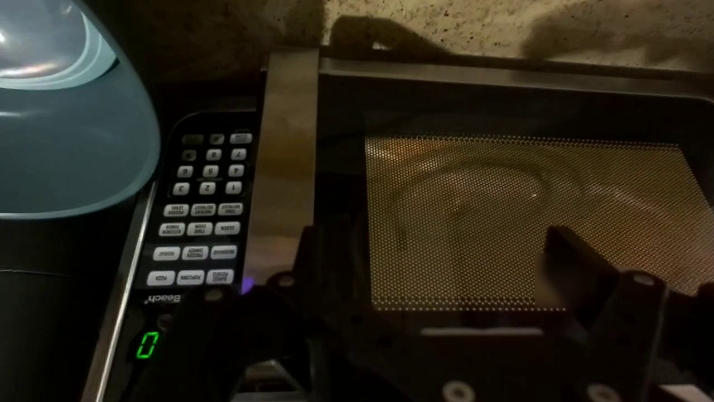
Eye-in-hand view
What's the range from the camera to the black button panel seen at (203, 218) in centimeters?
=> 28.2 cm
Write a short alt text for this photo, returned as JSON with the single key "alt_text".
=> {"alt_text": "Upside-down view of a microwave with a metallic handle, a keypad and a green lit display, partly blocked by dark gripper parts"}
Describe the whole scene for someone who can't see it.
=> A microwave appears upside down, with a mesh window on the right and a black keypad of pale buttons on the left, separated by a metallic handle. A glossy blue-grey object sits in the top left corner against a speckled surface. Dark mechanical parts, probably the gripper, cover much of the bottom edge.
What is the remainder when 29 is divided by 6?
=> The remainder is 5.
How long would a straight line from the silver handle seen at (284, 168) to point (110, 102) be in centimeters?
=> 18.1 cm
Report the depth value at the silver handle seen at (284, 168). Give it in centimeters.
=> 22.1 cm
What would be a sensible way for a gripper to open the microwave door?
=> Grip the metallic handle and pull gently.
